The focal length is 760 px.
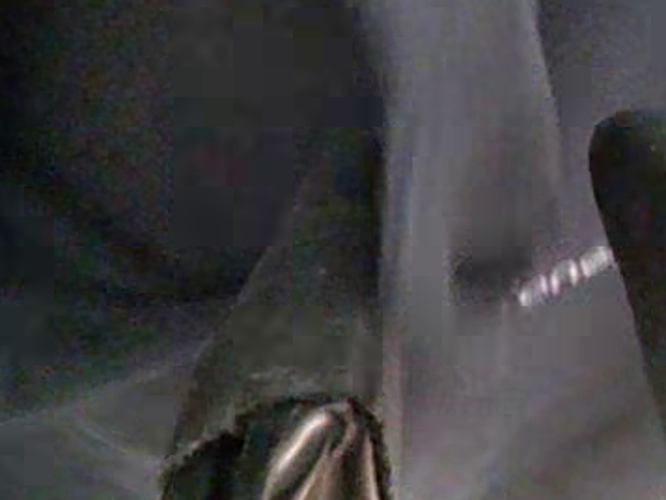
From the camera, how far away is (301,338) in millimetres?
63

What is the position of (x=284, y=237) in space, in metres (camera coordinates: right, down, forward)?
(-0.004, -0.001, 0.071)

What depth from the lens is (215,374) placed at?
0.211ft

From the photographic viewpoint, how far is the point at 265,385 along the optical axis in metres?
0.06

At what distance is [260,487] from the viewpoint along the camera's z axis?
0.214ft

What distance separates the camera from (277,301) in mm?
65

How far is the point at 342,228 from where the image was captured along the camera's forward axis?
0.228ft

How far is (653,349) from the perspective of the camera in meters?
0.07

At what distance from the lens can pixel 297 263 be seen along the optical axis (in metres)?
0.07

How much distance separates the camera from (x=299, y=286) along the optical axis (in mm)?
65
